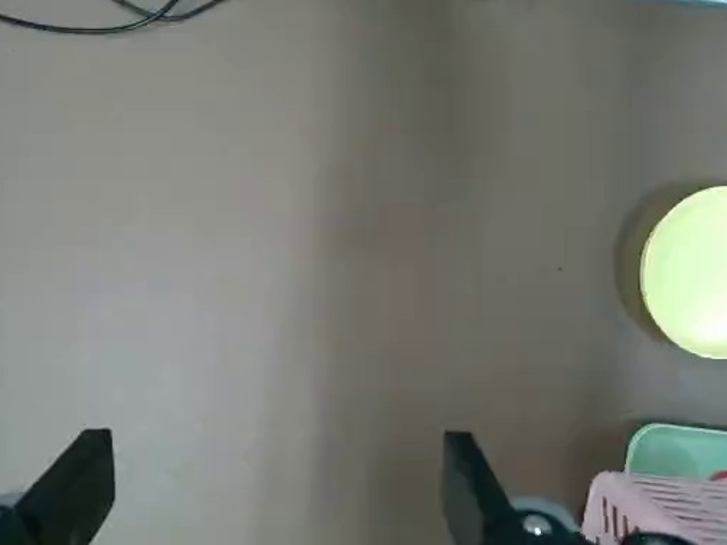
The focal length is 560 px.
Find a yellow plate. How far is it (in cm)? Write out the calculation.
Position in the image: (704, 276)
Edges: (705, 191), (705, 356)
Apparent size = 356 - 191 = 165 px
Physical size ≈ 17.9 cm
Distance from the camera = focal length * physical size / apparent size = 560 * 17.9 / 165 = 60.8 cm
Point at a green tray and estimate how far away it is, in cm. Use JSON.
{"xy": [662, 449], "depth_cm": 61.3}
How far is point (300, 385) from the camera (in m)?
0.591
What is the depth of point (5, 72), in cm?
56.6
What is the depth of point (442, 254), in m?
0.596
